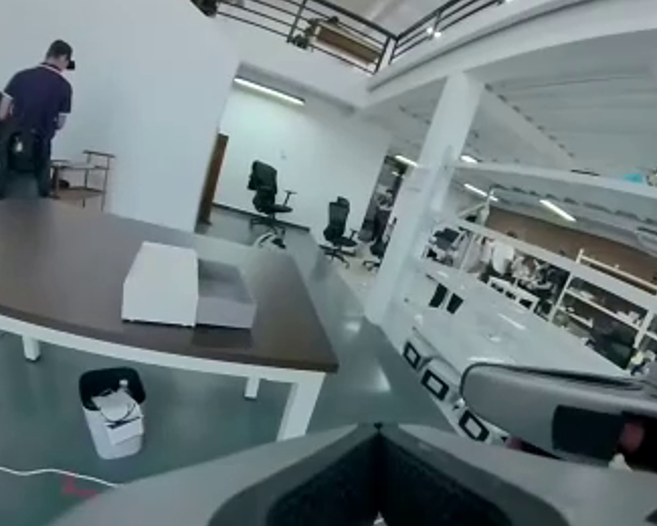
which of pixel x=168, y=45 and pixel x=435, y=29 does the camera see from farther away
pixel x=435, y=29
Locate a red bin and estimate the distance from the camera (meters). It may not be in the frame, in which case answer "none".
none
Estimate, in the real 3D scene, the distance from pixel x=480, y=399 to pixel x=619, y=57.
2.32 meters
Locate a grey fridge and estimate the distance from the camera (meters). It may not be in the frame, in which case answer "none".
none
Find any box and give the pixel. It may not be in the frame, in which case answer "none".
x=182, y=286
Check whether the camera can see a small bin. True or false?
true
